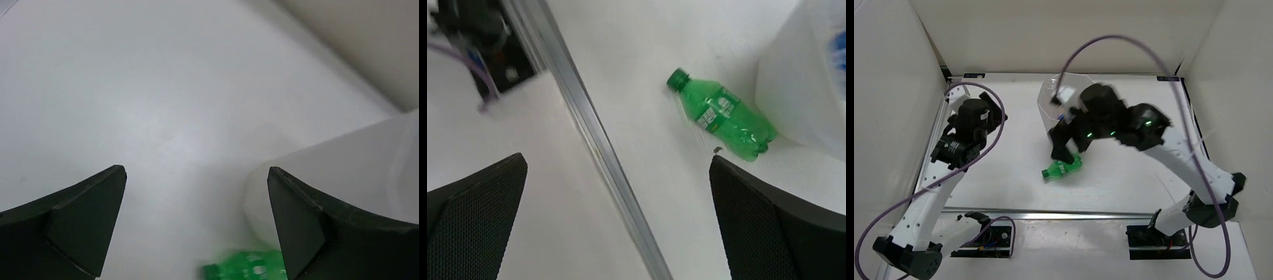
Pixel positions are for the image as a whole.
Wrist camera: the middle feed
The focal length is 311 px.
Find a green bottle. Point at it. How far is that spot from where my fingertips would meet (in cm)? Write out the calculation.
Where the fingertips would meet: pixel (616, 161), depth: about 14.9 cm
Green bottle: pixel (722, 115), depth: about 40.0 cm
Forward = object depth - fingertip depth = 40.0 - 14.9 = 25.1 cm
Right of the fingertips: about 12.7 cm
Down from the fingertips: about -3.0 cm
Straight-line distance = sqrt(forward^2 + right^2 + down^2) = sqrt(25.1^2 + 12.7^2 + (-3.0)^2) = 28.3 cm
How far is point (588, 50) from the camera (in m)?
0.489
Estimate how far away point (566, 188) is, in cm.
49.2
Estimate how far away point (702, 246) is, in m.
0.462
